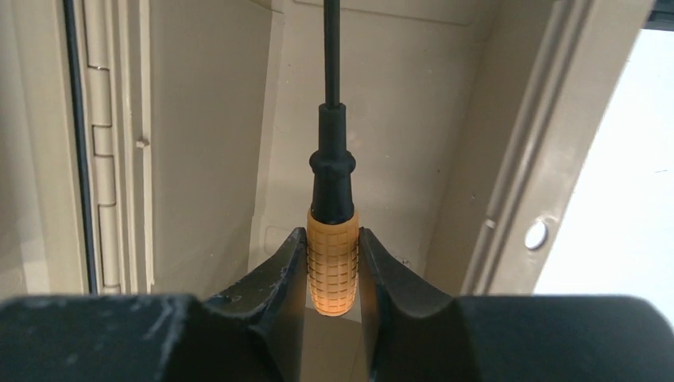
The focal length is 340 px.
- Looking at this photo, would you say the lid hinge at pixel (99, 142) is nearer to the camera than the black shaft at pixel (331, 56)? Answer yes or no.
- no
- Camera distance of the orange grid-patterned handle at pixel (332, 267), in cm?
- Close to 13.5 cm.
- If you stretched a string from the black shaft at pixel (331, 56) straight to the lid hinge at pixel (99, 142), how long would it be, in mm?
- Looks like 159 mm.
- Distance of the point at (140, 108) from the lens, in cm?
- I'd estimate 19.5 cm.
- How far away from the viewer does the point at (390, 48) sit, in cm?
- It's about 30.3 cm away.
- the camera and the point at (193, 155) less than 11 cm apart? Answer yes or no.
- no
